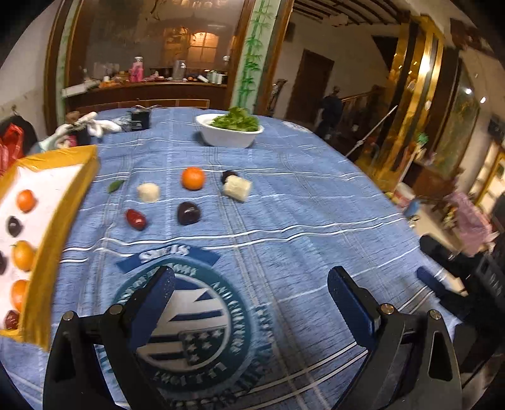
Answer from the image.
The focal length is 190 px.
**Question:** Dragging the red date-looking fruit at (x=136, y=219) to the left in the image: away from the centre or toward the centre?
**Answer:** away from the centre

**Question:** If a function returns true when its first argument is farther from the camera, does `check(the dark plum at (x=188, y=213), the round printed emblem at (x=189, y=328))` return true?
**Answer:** yes

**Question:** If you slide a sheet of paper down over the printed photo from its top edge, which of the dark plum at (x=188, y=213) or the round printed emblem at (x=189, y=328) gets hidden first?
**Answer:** the dark plum

